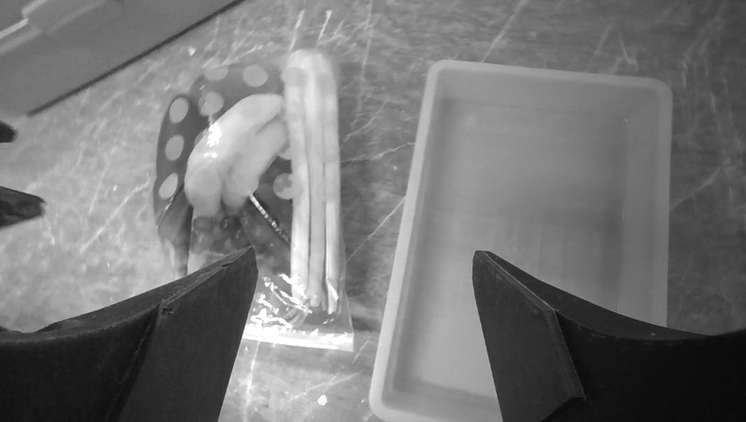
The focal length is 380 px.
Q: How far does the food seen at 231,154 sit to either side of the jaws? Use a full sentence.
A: Measured sideways from the fingers, the position of the food seen at 231,154 is 5.5 inches to the left.
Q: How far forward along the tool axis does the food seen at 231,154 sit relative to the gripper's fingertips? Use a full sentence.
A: Counting only the direction the gripper points, the food seen at 231,154 is ahead of the jaw tips by 7.7 inches.
